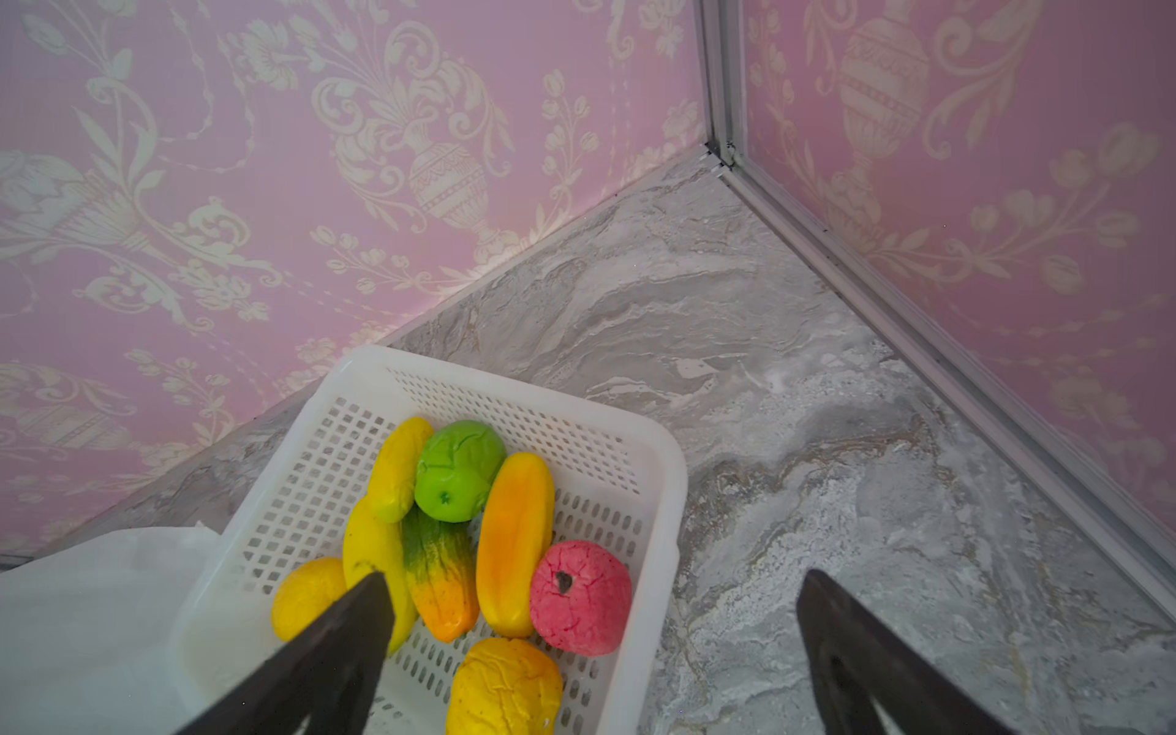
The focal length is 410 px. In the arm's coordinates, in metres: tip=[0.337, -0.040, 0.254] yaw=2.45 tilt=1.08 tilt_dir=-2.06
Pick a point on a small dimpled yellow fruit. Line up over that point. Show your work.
Small dimpled yellow fruit: pixel (312, 588)
Where the gripper would land: (709, 627)
Gap right in the picture: about -0.307 m
Gap up in the picture: about 0.029 m
Picture right, in the arm's axes = (cos(yaw), sin(yaw)) = (cos(2.45), sin(2.45)) = (-0.770, 0.638)
Picture up, in the arm's axes = (-sin(yaw), cos(yaw)) = (-0.638, -0.770)
Move = gap right * picture right + gap up * picture up = -0.307 * (-0.770, 0.638) + 0.029 * (-0.638, -0.770) = (0.218, -0.218) m
Target = tip + move = (0.337, -0.040) + (0.218, -0.218) = (0.555, -0.258) m
Distance to move = sqrt(0.218^2 + (-0.218)^2) = 0.308 m
Lined up to begin with (within 0.02 m)? 0.308 >= 0.02, so no
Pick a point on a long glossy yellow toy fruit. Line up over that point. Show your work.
Long glossy yellow toy fruit: pixel (520, 506)
Where the gripper would land: (709, 627)
Gap right in the picture: about -0.129 m
Gap up in the picture: about 0.077 m
Picture right, in the arm's axes = (cos(yaw), sin(yaw)) = (cos(2.45), sin(2.45)) = (-0.770, 0.638)
Picture up, in the arm's axes = (-sin(yaw), cos(yaw)) = (-0.638, -0.770)
Move = gap right * picture right + gap up * picture up = -0.129 * (-0.770, 0.638) + 0.077 * (-0.638, -0.770) = (0.050, -0.142) m
Target = tip + move = (0.337, -0.040) + (0.050, -0.142) = (0.387, -0.182) m
Distance to move = sqrt(0.050^2 + (-0.142)^2) = 0.151 m
Lined up to begin with (within 0.02 m)? 0.151 >= 0.02, so no
